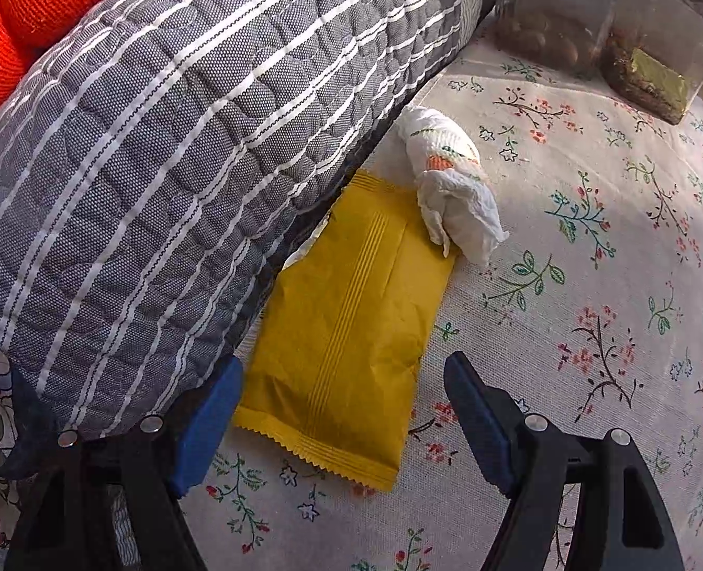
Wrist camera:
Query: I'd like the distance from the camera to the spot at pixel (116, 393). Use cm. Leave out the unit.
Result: 10.1
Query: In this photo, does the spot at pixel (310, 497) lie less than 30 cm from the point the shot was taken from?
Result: Yes
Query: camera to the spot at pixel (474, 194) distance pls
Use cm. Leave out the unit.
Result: 11.6
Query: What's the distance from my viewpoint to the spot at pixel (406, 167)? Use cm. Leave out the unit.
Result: 15.2
